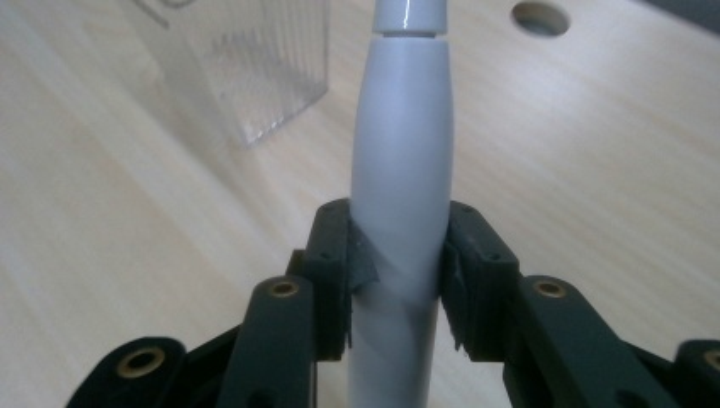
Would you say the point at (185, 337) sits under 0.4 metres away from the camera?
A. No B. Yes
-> B
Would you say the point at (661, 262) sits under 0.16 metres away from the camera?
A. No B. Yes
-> A
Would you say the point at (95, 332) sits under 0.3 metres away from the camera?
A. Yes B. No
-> A
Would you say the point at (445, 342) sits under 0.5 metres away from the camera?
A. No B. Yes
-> B
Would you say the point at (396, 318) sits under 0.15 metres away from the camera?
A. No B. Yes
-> B
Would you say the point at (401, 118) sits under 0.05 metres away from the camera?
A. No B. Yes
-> A
